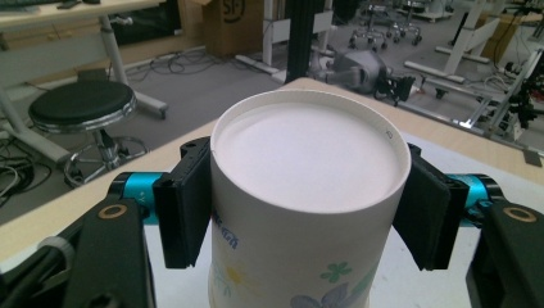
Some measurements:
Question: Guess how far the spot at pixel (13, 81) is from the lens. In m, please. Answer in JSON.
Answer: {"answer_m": 1.31}

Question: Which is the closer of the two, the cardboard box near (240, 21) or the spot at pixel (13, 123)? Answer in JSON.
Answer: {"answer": "spot at pixel (13, 123)"}

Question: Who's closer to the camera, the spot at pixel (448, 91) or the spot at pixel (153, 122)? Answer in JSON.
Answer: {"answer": "spot at pixel (153, 122)"}

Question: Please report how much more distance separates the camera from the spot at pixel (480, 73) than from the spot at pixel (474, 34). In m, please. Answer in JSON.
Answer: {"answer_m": 0.36}

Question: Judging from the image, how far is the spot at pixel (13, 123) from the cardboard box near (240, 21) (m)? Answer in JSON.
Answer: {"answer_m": 1.73}

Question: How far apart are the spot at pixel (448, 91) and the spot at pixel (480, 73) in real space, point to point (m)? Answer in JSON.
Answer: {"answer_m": 0.68}

